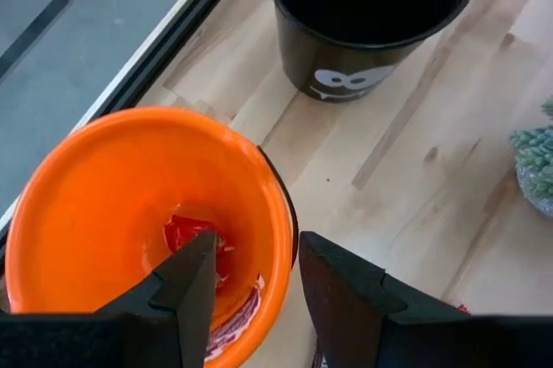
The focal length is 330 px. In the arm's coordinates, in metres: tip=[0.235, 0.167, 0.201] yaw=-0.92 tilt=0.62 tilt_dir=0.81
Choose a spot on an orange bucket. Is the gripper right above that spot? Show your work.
Orange bucket: pixel (156, 164)
Going straight down, the gripper lands at: (263, 258)
Error right in the picture ≈ -0.080 m
Error up in the picture ≈ 0.073 m
Picture right, in the arm's axes = (cos(yaw), sin(yaw)) = (cos(-0.92), sin(-0.92)) = (0.606, -0.796)
Picture up, in the arm's axes = (-sin(yaw), cos(yaw)) = (0.796, 0.606)
Move = error right × picture right + error up × picture up = -0.080 × (0.606, -0.796) + 0.073 × (0.796, 0.606) = (0.010, 0.108) m
Target = tip + move = (0.235, 0.167) + (0.010, 0.108) = (0.245, 0.275) m
Distance to move = √(0.010² + 0.108²) = 0.108 m
Lined up (within 0.02 m)? 0.108 ≥ 0.02, so no
